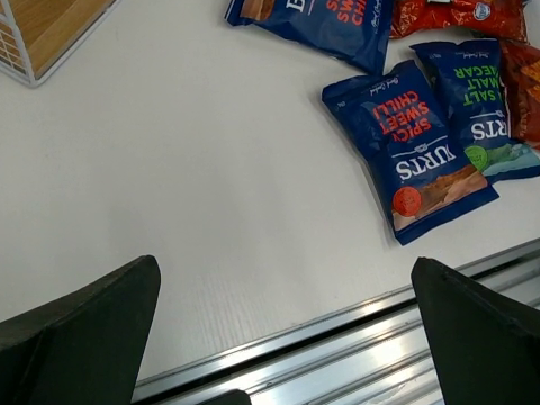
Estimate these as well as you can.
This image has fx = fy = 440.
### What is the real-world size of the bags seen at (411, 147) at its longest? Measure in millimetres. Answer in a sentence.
The real-world length of the bags seen at (411, 147) comes to approximately 178 mm.

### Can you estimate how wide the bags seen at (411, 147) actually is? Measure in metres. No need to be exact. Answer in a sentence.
A gripper closing on the bags seen at (411, 147) needs an opening of about 0.10 m.

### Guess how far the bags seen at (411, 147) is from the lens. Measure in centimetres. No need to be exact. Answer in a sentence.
The camera is separated from the bags seen at (411, 147) by 46 cm.

